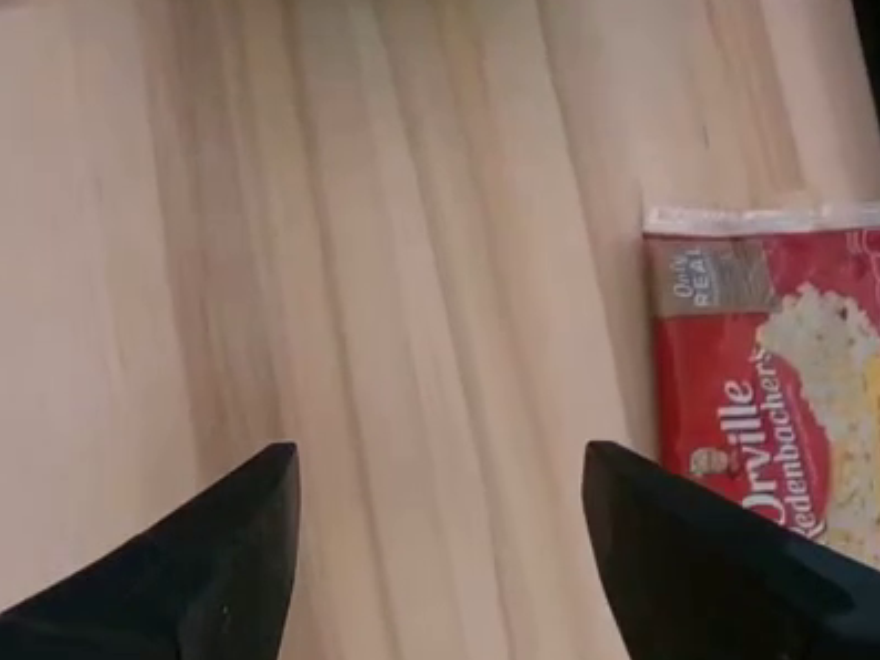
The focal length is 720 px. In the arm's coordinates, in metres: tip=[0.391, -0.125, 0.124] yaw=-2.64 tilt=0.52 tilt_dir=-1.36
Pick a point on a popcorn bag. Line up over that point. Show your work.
Popcorn bag: at (790, 331)
Going straight down, the gripper lands at: (352, 457)
Gap right in the image ~ 0.152 m
Gap up in the image ~ 0.043 m
Image right, in the arm's axes = (cos(yaw), sin(yaw)) = (cos(-2.64), sin(-2.64)) = (-0.877, -0.481)
Image up, in the arm's axes = (-sin(yaw), cos(yaw)) = (0.481, -0.877)
Move = gap right * image right + gap up * image up = 0.152 * (-0.877, -0.481) + 0.043 * (0.481, -0.877) = (-0.113, -0.111) m
New position = tip + move = (0.391, -0.125) + (-0.113, -0.111) = (0.278, -0.236) m
Length of the move = sqrt((-0.113)**2 + (-0.111)**2) = 0.158 m
Lined up before moving (within 0.02 m)? 0.158 >= 0.02, so no
